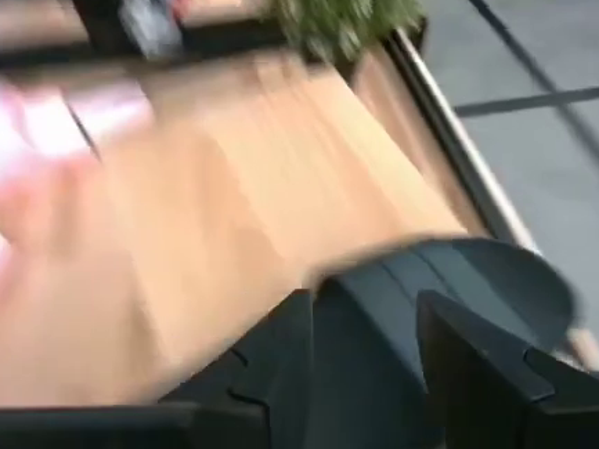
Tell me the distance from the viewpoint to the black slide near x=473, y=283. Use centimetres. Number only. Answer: 20.9
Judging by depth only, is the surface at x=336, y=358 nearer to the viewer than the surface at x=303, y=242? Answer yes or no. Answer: yes
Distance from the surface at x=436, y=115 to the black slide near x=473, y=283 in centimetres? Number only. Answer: 37.2
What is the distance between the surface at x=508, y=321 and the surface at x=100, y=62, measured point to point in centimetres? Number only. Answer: 60.6
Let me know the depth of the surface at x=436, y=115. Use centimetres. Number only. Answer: 53.5
